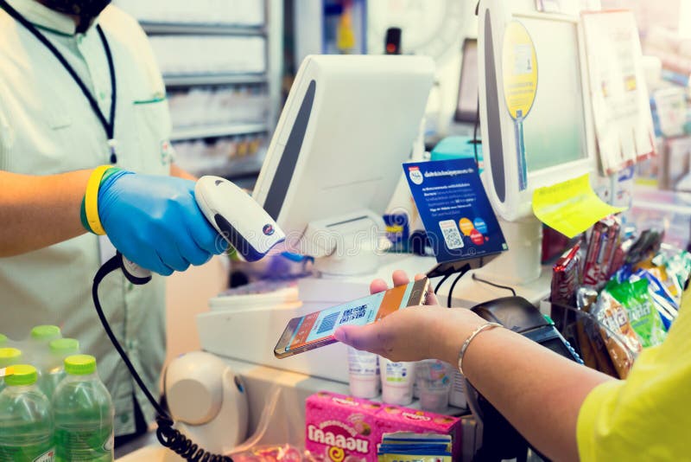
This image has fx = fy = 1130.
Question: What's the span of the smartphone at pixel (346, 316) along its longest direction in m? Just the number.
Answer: 0.16

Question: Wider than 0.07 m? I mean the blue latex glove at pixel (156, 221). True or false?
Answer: True

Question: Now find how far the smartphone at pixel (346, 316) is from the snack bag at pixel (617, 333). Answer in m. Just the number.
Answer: 0.33

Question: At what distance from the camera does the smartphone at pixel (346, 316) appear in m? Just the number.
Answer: 1.13

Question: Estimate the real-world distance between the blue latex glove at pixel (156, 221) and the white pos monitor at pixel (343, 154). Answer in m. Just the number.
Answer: 0.25

